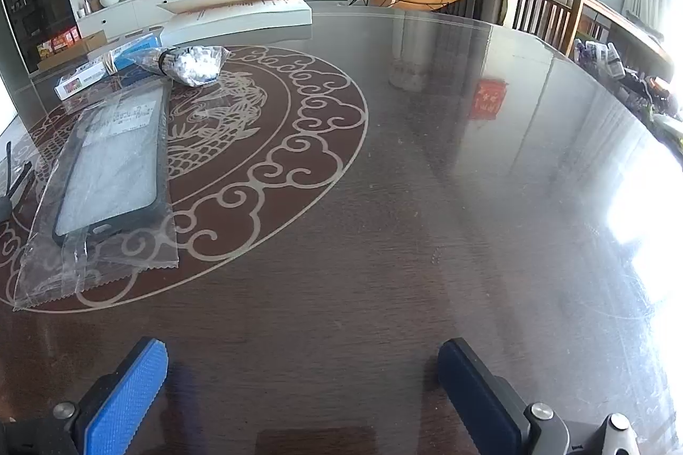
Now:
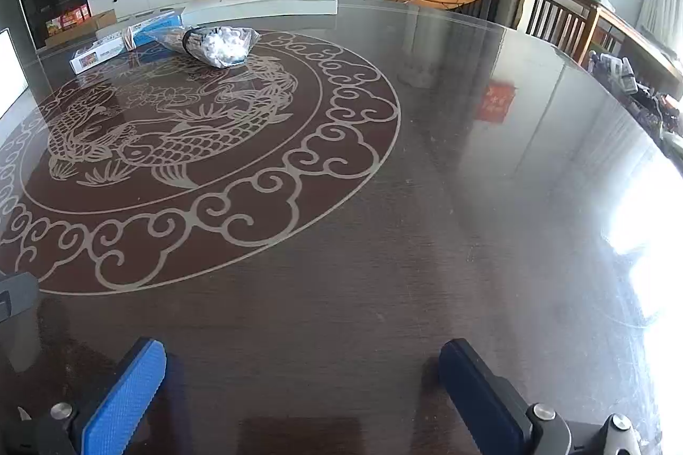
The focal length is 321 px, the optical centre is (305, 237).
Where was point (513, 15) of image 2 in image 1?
[498, 11]
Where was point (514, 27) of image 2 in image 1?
[500, 23]
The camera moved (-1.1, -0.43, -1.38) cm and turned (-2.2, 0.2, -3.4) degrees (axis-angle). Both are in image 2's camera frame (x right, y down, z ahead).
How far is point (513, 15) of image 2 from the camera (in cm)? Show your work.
In image 1: (498, 11)
Lens distortion: too large to triangulate
Depth ≈ 150.1 cm
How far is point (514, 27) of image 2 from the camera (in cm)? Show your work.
In image 1: (500, 23)
Lens distortion: too large to triangulate
Depth ≈ 154.8 cm
